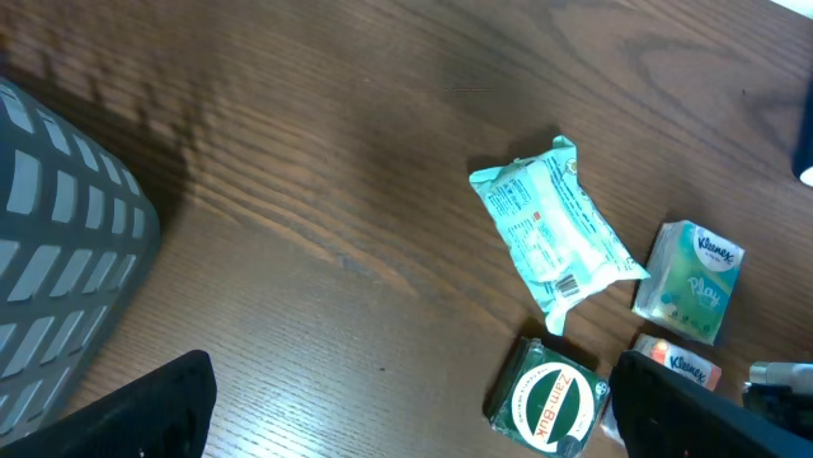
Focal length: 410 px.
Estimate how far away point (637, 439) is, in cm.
8.2
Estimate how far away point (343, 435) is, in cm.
27.6
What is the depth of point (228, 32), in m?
0.308
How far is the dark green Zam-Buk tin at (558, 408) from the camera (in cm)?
26.0
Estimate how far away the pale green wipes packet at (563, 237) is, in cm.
27.3
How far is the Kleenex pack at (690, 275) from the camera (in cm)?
29.2
